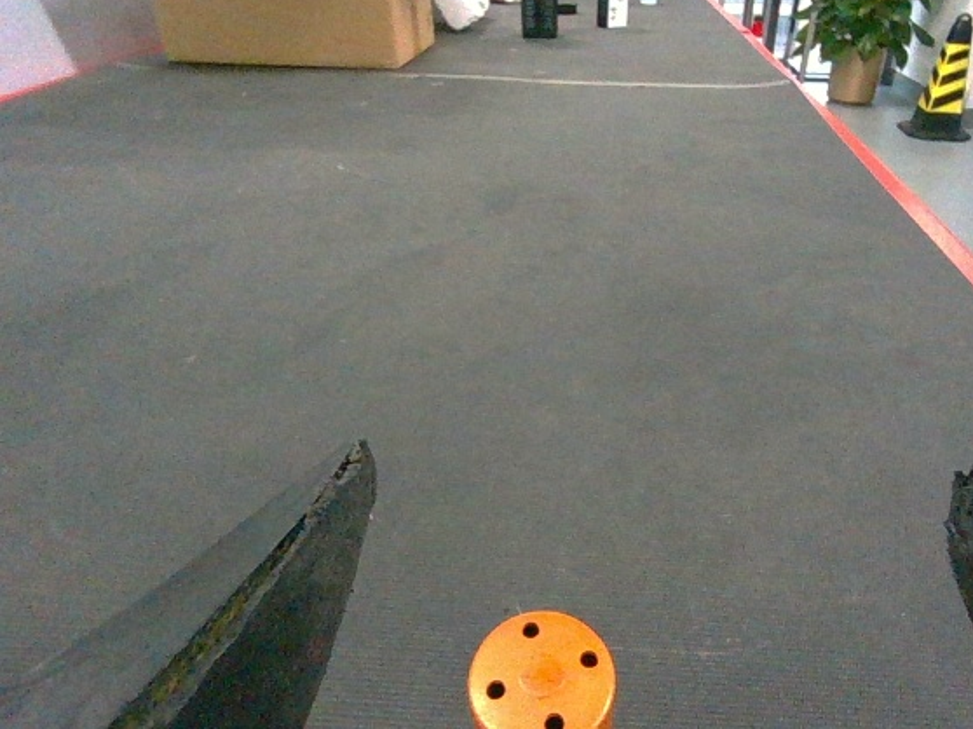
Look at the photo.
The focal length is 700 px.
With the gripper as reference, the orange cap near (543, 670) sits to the left.
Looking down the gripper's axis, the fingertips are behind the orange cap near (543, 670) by 5.8 centimeters.
